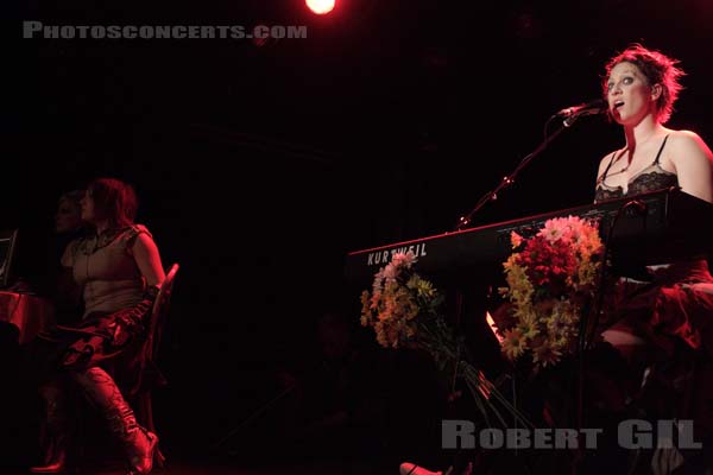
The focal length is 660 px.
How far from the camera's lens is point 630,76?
230cm

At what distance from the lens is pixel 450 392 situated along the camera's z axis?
201 cm

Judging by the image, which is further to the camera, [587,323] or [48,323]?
[48,323]

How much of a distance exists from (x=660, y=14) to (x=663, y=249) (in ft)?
8.89

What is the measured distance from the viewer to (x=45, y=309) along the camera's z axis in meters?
3.15

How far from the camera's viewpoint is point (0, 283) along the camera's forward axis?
3236 millimetres

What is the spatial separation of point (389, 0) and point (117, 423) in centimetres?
296

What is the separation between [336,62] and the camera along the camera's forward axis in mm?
4613

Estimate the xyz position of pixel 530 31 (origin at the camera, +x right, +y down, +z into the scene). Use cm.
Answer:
(108, -128, 410)

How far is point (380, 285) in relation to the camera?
2.13 meters

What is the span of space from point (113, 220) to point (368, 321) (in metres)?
1.64

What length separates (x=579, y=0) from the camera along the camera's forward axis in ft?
12.8

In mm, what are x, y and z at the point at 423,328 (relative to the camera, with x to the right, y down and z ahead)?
(209, 283, 2057)

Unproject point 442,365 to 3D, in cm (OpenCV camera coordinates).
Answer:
(26, 39, 202)

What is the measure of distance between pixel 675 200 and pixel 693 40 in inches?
106

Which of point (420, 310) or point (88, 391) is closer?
point (420, 310)

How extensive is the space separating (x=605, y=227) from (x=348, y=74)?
3359 mm

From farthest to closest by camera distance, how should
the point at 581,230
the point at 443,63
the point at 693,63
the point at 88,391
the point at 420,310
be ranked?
the point at 443,63 → the point at 693,63 → the point at 88,391 → the point at 420,310 → the point at 581,230

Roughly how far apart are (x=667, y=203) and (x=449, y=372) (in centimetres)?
85

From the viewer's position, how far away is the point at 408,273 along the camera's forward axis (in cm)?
205

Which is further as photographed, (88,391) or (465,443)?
(88,391)

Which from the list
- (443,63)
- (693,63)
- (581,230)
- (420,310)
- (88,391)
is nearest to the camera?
(581,230)

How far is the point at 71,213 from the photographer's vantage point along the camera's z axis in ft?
11.9
